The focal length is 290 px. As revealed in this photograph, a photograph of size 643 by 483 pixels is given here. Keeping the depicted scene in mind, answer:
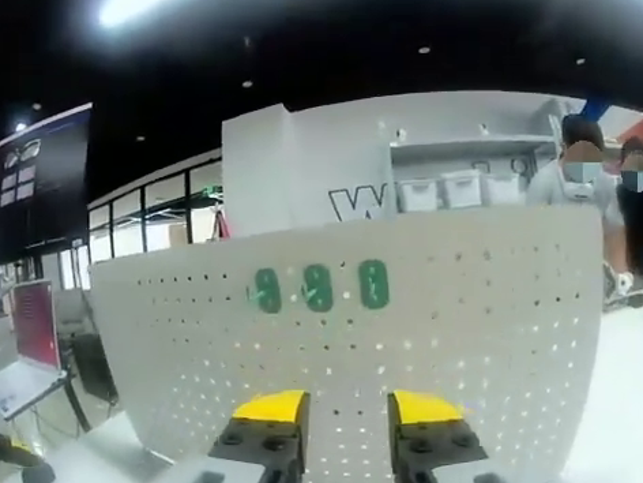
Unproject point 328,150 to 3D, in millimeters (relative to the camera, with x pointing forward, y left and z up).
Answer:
(2810, -67, 913)

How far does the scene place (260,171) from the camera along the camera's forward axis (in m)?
2.849

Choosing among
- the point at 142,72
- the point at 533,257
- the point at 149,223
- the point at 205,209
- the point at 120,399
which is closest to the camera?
the point at 533,257

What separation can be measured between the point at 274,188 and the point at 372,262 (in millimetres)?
2668

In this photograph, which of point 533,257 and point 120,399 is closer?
point 533,257

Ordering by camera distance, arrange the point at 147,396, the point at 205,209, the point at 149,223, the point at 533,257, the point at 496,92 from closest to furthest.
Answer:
the point at 533,257 → the point at 147,396 → the point at 496,92 → the point at 205,209 → the point at 149,223

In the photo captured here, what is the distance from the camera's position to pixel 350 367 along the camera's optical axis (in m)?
0.258

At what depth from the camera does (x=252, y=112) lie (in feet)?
9.478

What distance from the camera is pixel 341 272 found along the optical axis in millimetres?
258

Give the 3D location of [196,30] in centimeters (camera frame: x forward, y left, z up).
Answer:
(158.9, 96.7, 158.7)

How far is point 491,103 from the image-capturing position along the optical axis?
2307 millimetres

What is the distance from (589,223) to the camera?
0.193 metres

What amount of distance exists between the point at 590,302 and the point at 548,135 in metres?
2.723

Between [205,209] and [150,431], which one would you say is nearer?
[150,431]

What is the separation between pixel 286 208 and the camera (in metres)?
2.776

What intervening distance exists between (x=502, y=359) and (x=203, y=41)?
2.524 metres

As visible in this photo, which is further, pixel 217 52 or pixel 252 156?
pixel 252 156

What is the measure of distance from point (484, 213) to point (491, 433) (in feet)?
0.769

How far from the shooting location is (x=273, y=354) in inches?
11.01

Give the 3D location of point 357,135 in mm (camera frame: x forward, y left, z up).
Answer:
(2727, -346, 1055)

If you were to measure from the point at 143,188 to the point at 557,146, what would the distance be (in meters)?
5.628

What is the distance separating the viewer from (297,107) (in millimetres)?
2903

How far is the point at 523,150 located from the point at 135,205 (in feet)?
18.416
